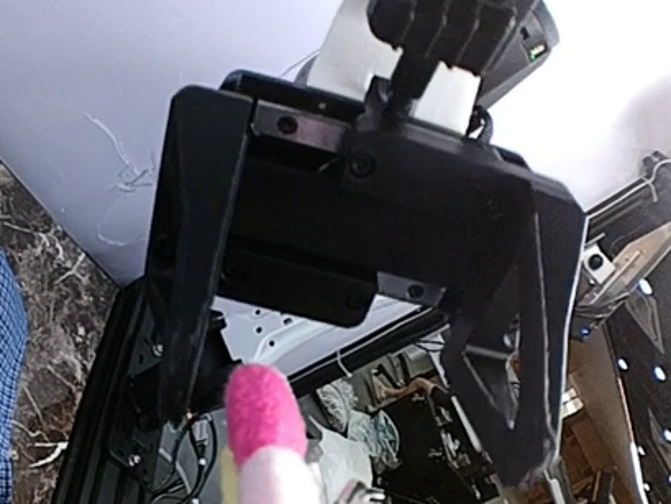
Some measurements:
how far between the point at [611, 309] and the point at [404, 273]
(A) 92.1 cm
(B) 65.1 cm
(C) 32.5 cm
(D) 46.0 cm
(B) 65.1 cm
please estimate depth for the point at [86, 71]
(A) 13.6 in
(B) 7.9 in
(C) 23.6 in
(C) 23.6 in
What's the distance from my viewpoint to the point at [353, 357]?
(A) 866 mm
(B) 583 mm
(A) 866 mm
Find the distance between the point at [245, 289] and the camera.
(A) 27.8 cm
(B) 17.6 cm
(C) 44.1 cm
(B) 17.6 cm
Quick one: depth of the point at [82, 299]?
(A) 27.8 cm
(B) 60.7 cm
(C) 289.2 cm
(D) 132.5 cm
(B) 60.7 cm
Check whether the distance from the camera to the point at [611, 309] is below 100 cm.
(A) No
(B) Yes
(B) Yes
